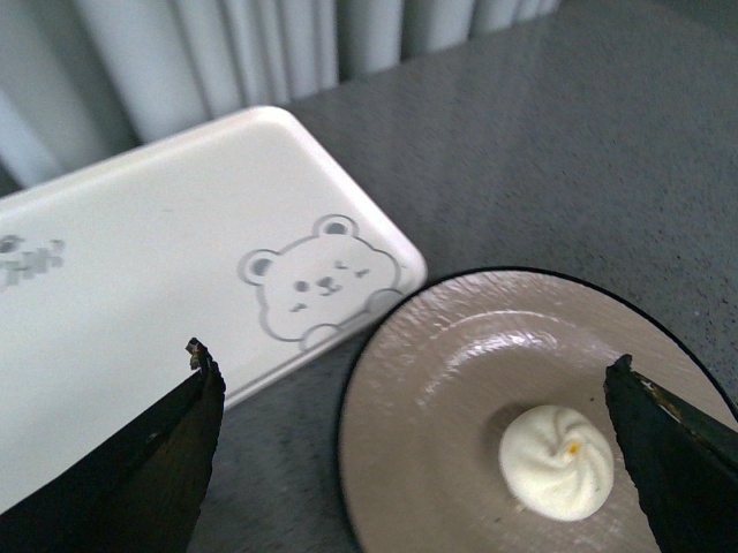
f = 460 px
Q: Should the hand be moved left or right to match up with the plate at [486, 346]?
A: Right.
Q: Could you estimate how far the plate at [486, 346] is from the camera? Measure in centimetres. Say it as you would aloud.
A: Twenty-nine centimetres.
